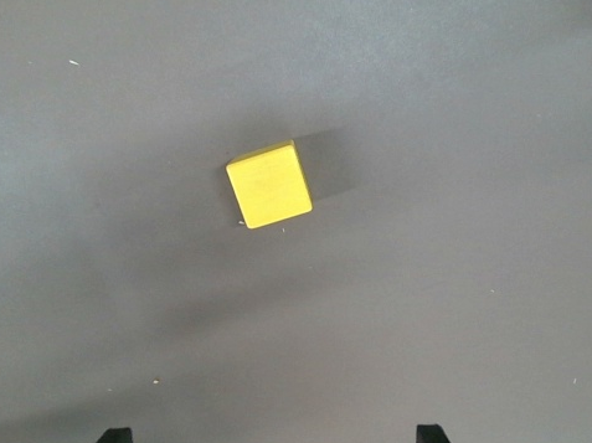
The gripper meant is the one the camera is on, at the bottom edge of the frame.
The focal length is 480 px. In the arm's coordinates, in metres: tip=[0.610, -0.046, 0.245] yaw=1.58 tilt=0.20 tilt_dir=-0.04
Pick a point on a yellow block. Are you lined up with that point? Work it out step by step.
Yellow block: pixel (268, 184)
Going straight down, the gripper lands at: (293, 238)
Error right in the image ≈ -0.017 m
Error up in the image ≈ 0.053 m
Image right, in the arm's axes = (cos(yaw), sin(yaw)) = (cos(1.58), sin(1.58)) = (-0.009, 1.000)
Image up, in the arm's axes = (-sin(yaw), cos(yaw)) = (-1.000, -0.009)
Move = error right * image right + error up * image up = -0.017 * (-0.009, 1.000) + 0.053 * (-1.000, -0.009) = (-0.053, -0.017) m
Target = tip + move = (0.610, -0.046) + (-0.053, -0.017) = (0.557, -0.063) m
Length of the move = sqrt((-0.053)^2 + (-0.017)^2) = 0.056 m
Lined up (within 0.02 m)? 0.056 >= 0.02, so no
